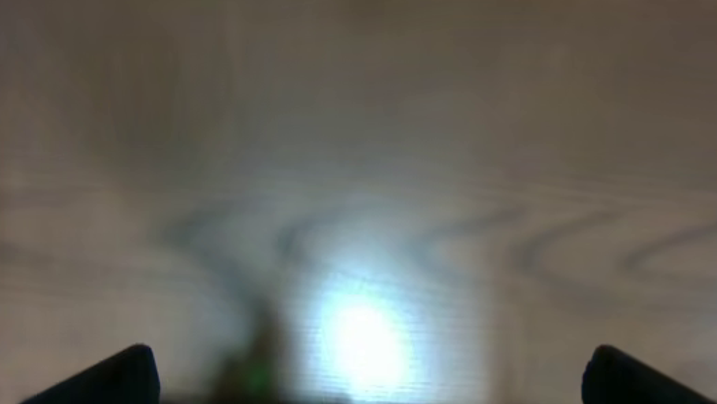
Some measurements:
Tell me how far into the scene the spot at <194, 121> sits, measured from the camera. I'd say 35.5cm.
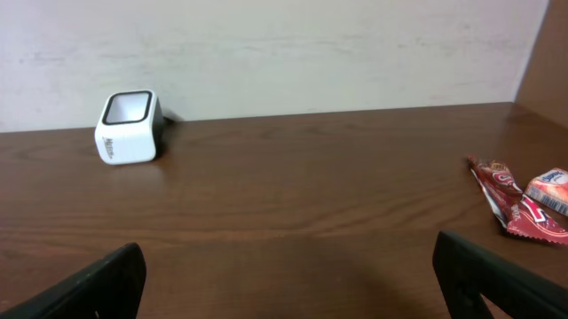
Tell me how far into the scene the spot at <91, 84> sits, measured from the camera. I'd say 53.8cm.
